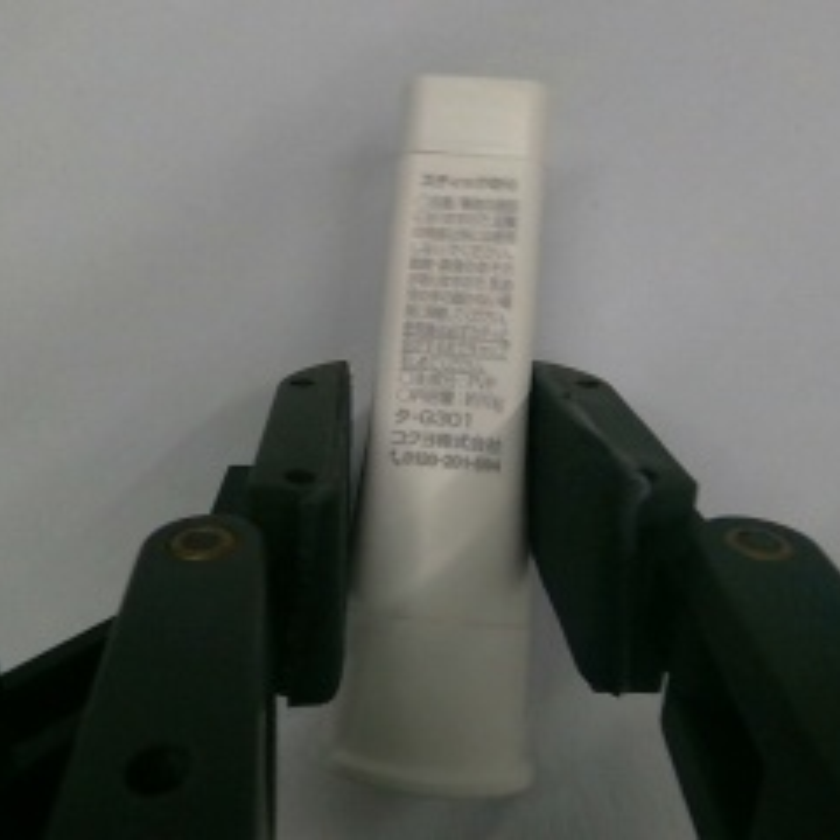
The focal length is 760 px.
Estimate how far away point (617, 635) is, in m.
0.073
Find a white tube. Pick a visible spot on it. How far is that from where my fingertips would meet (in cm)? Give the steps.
Where the fingertips would meet: at (456, 434), depth ≈ 11.2 cm
White tube: at (453, 351), depth ≈ 8.8 cm
Forward = object depth − fingertip depth = 8.8 − 11.2 = -2.4 cm
Right of the fingertips ≈ -0.2 cm
Down from the fingertips ≈ -1.0 cm
Distance = √(forward² + right² + down²) = √((-2.4)² + (-0.2)² + (-1.0)²) = 2.6 cm
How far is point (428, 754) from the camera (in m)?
0.083
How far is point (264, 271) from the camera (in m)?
0.118
